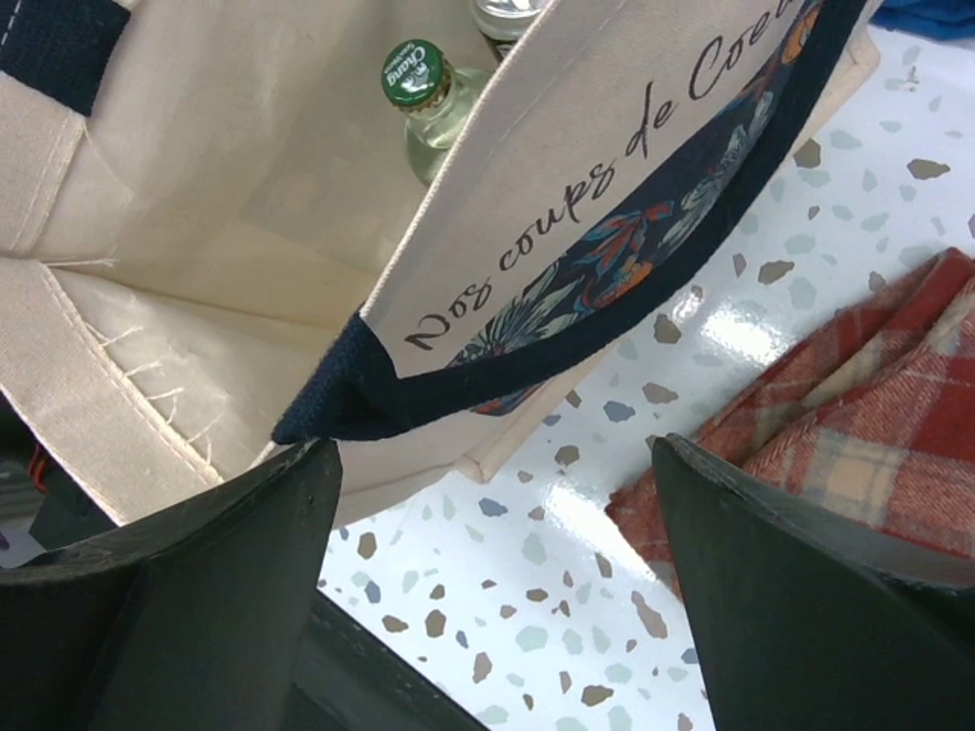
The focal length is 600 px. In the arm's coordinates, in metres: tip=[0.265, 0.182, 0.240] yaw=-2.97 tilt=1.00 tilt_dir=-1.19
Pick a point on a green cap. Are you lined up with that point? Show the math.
Green cap: pixel (415, 69)
Spot straight below the gripper: (616, 437)
Offset right in the image ≈ -0.051 m
Offset up in the image ≈ 0.144 m
Image right, in the arm's axes = (cos(yaw), sin(yaw)) = (cos(-2.97), sin(-2.97)) = (-0.985, -0.171)
Image up, in the arm's axes = (-sin(yaw), cos(yaw)) = (0.171, -0.985)
Move = offset right * image right + offset up * image up = -0.051 * (-0.985, -0.171) + 0.144 * (0.171, -0.985) = (0.075, -0.133) m
Target = tip + move = (0.265, 0.182) + (0.075, -0.133) = (0.340, 0.049) m
Distance to move = sqrt(0.075^2 + (-0.133)^2) = 0.153 m
Lined up (within 0.02 m)? 0.153 >= 0.02, so no
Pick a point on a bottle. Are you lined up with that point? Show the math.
Bottle: pixel (434, 92)
Spot straight below the gripper: (616, 437)
Offset right in the image ≈ -0.044 m
Offset up in the image ≈ 0.134 m
Image right, in the arm's axes = (cos(yaw), sin(yaw)) = (cos(-2.97), sin(-2.97)) = (-0.985, -0.171)
Image up, in the arm's axes = (-sin(yaw), cos(yaw)) = (0.171, -0.985)
Move = offset right * image right + offset up * image up = -0.044 * (-0.985, -0.171) + 0.134 * (0.171, -0.985) = (0.066, -0.124) m
Target = tip + move = (0.265, 0.182) + (0.066, -0.124) = (0.331, 0.058) m
Distance to move = sqrt(0.066^2 + (-0.124)^2) = 0.140 m
Lined up (within 0.02 m)? 0.140 >= 0.02, so no
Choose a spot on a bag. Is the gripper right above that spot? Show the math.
Bag: pixel (204, 220)
Spot straight below the gripper: (616, 437)
Offset right in the image ≈ -0.148 m
Offset up in the image ≈ 0.094 m
Image right, in the arm's axes = (cos(yaw), sin(yaw)) = (cos(-2.97), sin(-2.97)) = (-0.985, -0.171)
Image up, in the arm's axes = (-sin(yaw), cos(yaw)) = (0.171, -0.985)
Move = offset right * image right + offset up * image up = -0.148 * (-0.985, -0.171) + 0.094 * (0.171, -0.985) = (0.162, -0.067) m
Target = tip + move = (0.265, 0.182) + (0.162, -0.067) = (0.427, 0.115) m
Distance to move = sqrt(0.162^2 + (-0.067)^2) = 0.175 m
Lined up (within 0.02 m)? 0.175 >= 0.02, so no
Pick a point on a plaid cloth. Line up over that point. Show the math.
Plaid cloth: pixel (858, 422)
Spot straight below the gripper: (616, 437)
Offset right in the image ≈ 0.122 m
Offset up in the image ≈ 0.008 m
Image right, in the arm's axes = (cos(yaw), sin(yaw)) = (cos(-2.97), sin(-2.97)) = (-0.985, -0.171)
Image up, in the arm's axes = (-sin(yaw), cos(yaw)) = (0.171, -0.985)
Move = offset right * image right + offset up * image up = 0.122 * (-0.985, -0.171) + 0.008 * (0.171, -0.985) = (-0.119, -0.029) m
Target = tip + move = (0.265, 0.182) + (-0.119, -0.029) = (0.146, 0.153) m
Distance to move = sqrt((-0.119)^2 + (-0.029)^2) = 0.122 m
Lined up already (within 0.02 m)? 0.122 >= 0.02, so no
